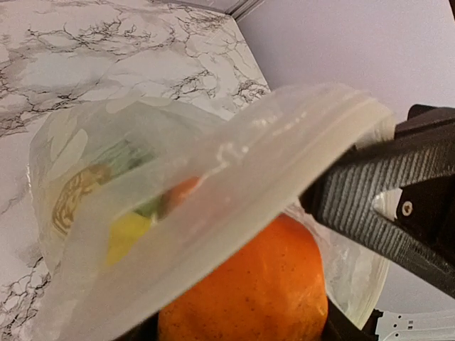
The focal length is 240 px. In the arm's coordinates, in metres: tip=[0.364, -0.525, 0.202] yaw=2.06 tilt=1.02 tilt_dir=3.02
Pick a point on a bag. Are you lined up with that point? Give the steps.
Bag: pixel (152, 133)
Spot straight below the gripper: (116, 269)
Gap right in the image ≈ 0.024 m
Gap up in the image ≈ 0.164 m
Image right, in the arm's axes = (cos(yaw), sin(yaw)) = (cos(2.06), sin(2.06)) = (-0.470, 0.883)
Image up, in the arm's axes = (-sin(yaw), cos(yaw)) = (-0.883, -0.470)
Move = gap right × image right + gap up × image up = 0.024 × (-0.470, 0.883) + 0.164 × (-0.883, -0.470) = (-0.156, -0.056) m
Goal = tip + move = (0.364, -0.525) + (-0.156, -0.056) = (0.208, -0.581) m
Distance to move = √((-0.156)² + (-0.056)²) = 0.166 m
Lined up (within 0.02 m)? 0.166 ≥ 0.02, so no
